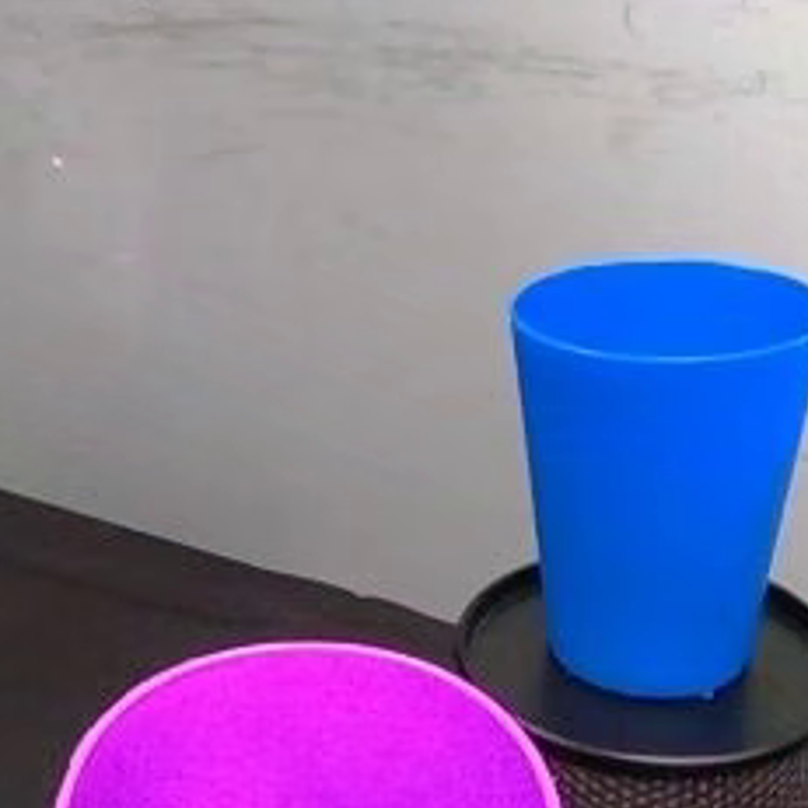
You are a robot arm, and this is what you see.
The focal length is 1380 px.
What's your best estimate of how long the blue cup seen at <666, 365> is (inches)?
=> 4.0 inches
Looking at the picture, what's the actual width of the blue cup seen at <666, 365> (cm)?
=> 5.0 centimeters
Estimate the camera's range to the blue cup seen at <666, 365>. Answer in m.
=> 0.257 meters
